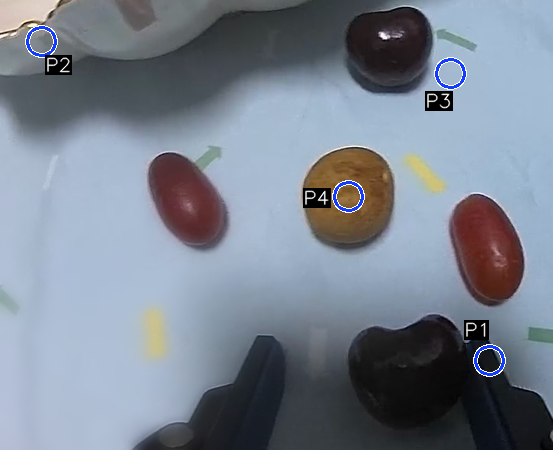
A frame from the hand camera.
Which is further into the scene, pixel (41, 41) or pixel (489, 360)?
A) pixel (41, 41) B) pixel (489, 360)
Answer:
A
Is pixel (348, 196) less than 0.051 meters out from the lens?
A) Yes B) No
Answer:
B
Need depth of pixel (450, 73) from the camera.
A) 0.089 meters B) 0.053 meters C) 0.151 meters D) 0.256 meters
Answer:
C
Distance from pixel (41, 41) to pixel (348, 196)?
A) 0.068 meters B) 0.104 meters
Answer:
B
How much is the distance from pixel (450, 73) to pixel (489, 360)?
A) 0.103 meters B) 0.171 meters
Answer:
A
